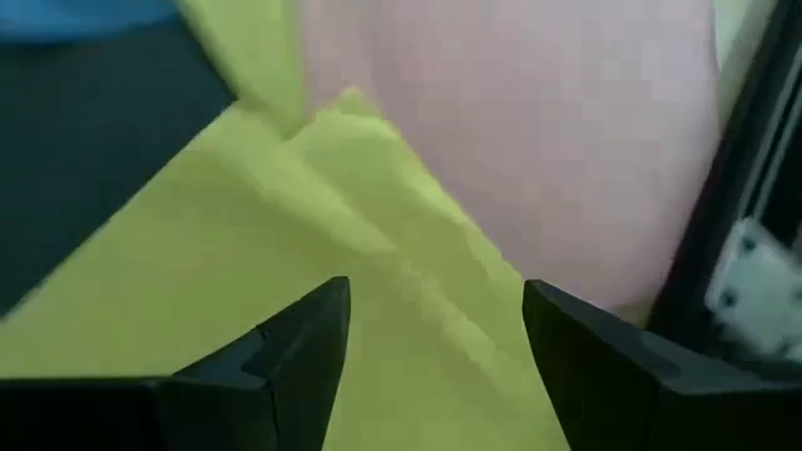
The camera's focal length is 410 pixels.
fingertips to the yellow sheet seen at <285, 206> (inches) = 2.6
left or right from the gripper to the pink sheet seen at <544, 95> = right
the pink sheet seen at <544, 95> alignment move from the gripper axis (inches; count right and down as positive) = [2.0, -1.9]
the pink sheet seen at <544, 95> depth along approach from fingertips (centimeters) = 8.7
